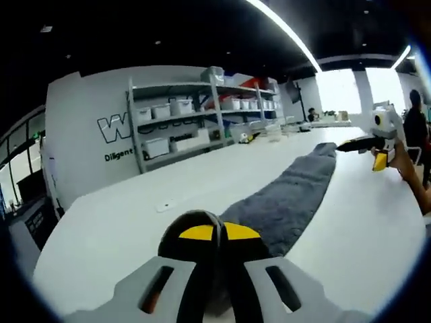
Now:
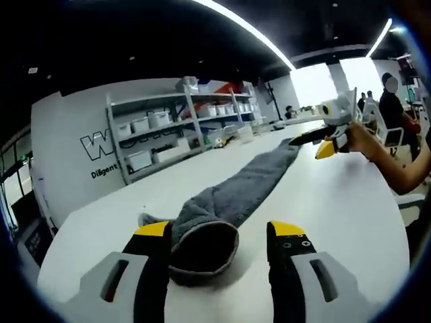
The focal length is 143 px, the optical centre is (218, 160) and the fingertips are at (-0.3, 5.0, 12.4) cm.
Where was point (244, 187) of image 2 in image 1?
[294, 195]
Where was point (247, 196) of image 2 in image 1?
[300, 207]
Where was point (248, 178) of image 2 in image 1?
[295, 184]
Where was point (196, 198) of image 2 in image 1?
[242, 205]
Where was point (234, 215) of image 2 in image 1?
[289, 230]
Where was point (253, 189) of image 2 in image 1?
[304, 199]
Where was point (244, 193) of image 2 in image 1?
[295, 203]
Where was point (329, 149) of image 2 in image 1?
[383, 162]
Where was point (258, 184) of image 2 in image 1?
[307, 192]
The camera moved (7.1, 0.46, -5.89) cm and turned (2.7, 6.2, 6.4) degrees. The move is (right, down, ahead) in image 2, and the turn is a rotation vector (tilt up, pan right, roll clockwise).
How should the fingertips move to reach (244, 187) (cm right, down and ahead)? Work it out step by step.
In image 1: (294, 195)
Lens distortion: too large to triangulate
Estimated depth ~ 32.7 cm
Right of the camera ~ 6.2 cm
Down from the camera ~ 6.2 cm
From the fingertips = (right, down, depth) - fingertips = (6.2, 6.2, 32.7) - (-0.3, 5.0, 12.4) = (6.5, 1.2, 20.3) cm
Between the fingers? no
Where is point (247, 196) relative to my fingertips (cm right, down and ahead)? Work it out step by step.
In image 1: (300, 207)
Lens distortion: too large to triangulate
Estimated depth ~ 28.8 cm
Right of the camera ~ 6.1 cm
Down from the camera ~ 7.3 cm
From the fingertips = (right, down, depth) - fingertips = (6.1, 7.3, 28.8) - (-0.3, 5.0, 12.4) = (6.4, 2.3, 16.4) cm
Between the fingers? no
